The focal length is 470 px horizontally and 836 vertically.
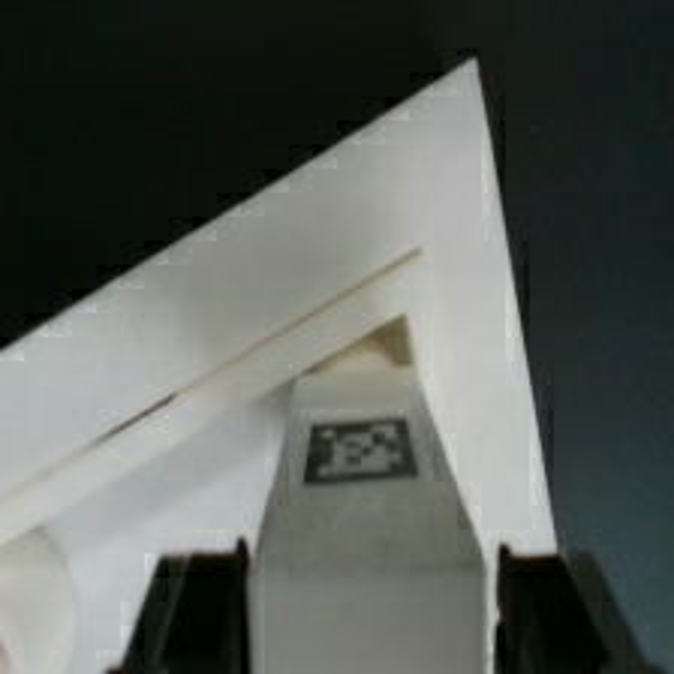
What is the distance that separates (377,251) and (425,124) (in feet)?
0.068

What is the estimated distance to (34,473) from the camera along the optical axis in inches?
4.92

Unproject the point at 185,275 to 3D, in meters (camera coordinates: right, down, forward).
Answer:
(-0.039, -0.008, 0.119)

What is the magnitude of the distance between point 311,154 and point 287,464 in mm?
78

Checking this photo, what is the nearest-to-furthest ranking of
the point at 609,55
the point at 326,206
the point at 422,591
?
the point at 422,591, the point at 326,206, the point at 609,55

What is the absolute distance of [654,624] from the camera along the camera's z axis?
0.159 meters

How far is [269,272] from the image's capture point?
0.119m

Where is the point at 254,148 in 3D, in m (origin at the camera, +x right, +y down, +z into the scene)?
(-0.027, -0.031, 0.145)

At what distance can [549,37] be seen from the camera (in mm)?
141

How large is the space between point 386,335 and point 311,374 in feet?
0.068

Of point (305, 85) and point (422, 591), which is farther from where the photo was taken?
point (305, 85)

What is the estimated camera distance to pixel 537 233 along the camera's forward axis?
147 millimetres

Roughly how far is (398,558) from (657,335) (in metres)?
0.129

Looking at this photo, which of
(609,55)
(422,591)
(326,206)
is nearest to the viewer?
(422,591)

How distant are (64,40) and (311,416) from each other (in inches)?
4.13

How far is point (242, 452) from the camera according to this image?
0.152 meters

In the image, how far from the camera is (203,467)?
0.501 ft

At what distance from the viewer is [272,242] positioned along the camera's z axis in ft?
0.387

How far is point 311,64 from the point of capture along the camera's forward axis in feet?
0.467

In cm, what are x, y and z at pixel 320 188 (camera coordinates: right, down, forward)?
(-0.5, -2.0, 11.7)

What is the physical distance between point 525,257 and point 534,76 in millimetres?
30

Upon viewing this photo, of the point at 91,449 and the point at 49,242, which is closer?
the point at 91,449
